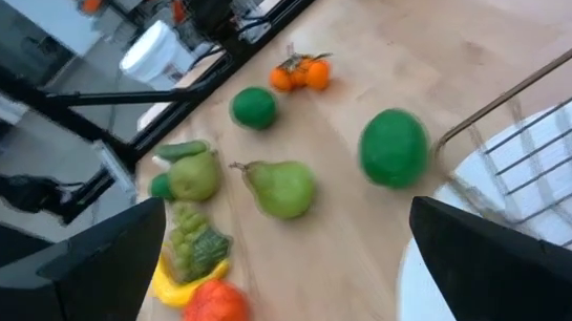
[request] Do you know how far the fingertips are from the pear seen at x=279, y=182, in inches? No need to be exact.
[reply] 11 in
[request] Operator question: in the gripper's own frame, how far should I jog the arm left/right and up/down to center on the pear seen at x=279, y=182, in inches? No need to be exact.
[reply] 1 in right, 5 in down
